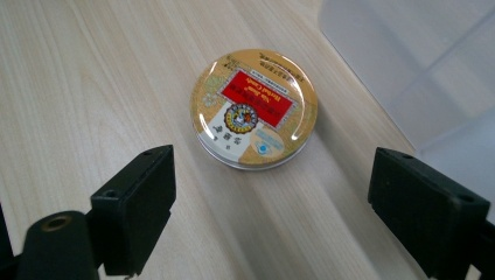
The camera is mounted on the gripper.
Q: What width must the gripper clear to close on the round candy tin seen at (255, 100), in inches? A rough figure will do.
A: ~3 in
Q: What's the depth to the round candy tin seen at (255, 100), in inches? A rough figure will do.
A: ~6 in
